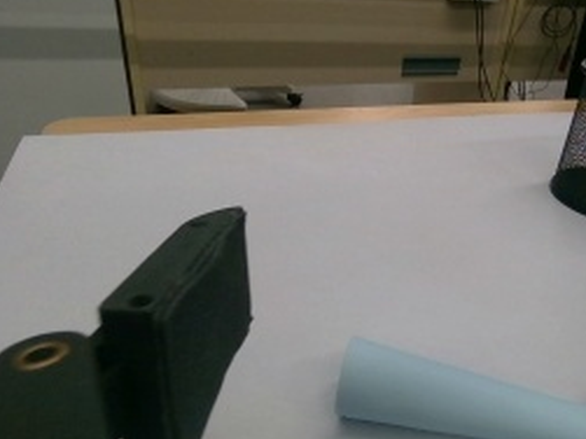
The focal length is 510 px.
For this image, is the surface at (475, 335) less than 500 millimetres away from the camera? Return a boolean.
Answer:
true
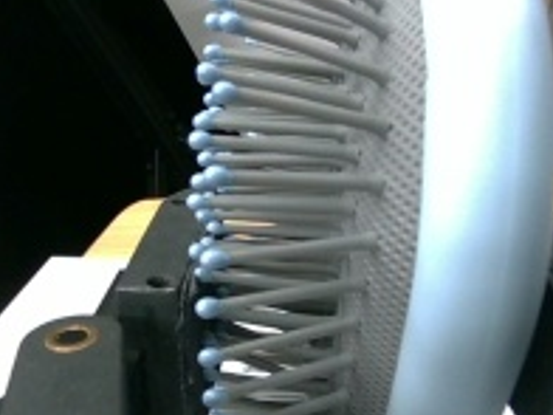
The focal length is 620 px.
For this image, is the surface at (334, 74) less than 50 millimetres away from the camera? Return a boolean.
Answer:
false
